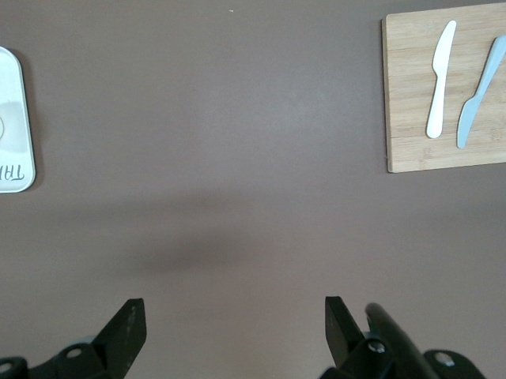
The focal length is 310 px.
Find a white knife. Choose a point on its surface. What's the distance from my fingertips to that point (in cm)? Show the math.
Where the fingertips would meet: at (234, 302), depth ≈ 16.4 cm
White knife: at (441, 55), depth ≈ 45.6 cm
Ahead = object depth − fingertip depth = 45.6 − 16.4 = 29.2 cm
Right of the fingertips ≈ 29.2 cm
Down from the fingertips ≈ -26.4 cm
Straight-line distance = √(ahead² + right² + down²) = √(29.2² + 29.2² + (-26.4)²) = 49.0 cm
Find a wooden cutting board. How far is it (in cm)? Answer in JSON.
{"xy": [412, 35], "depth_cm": 45.4}
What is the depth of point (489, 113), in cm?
47.0
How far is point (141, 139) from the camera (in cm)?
48.2
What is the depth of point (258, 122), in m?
0.483
